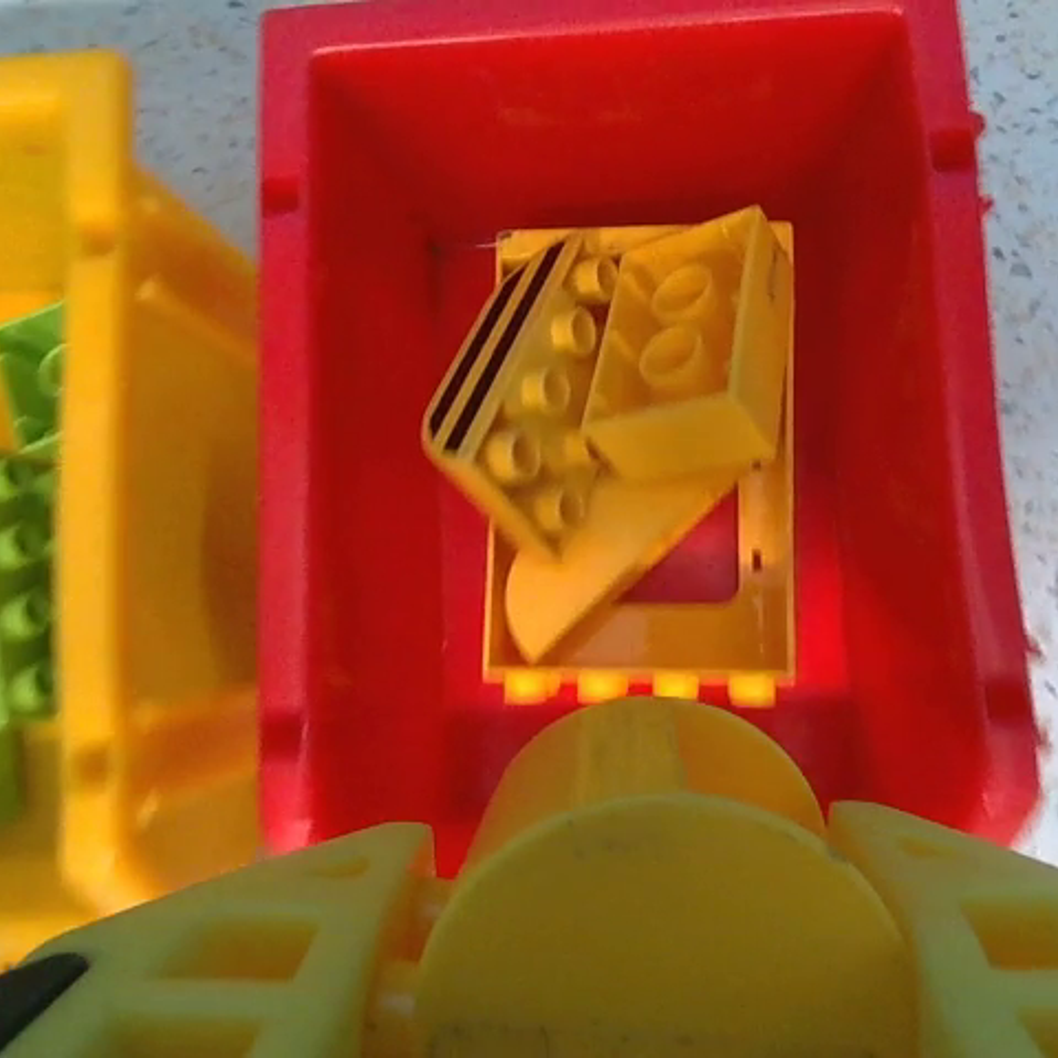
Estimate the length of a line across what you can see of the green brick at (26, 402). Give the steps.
Actual span: about 3.1 cm
Opposite edges: (26, 318), (26, 450)
Span in pixels = 450 - 318 = 132 px
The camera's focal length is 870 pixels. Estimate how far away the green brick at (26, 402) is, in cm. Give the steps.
Depth = focal length * actual span / span in pixels = 870 * 3.1 / 132 = 20.4 cm
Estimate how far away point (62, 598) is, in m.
0.140
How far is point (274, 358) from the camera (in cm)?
14.1
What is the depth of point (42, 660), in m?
0.192
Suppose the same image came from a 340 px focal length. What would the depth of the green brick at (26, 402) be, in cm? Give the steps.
Depth = focal length * actual span / span in pixels = 340 * 3.1 / 132 = 8.0 cm
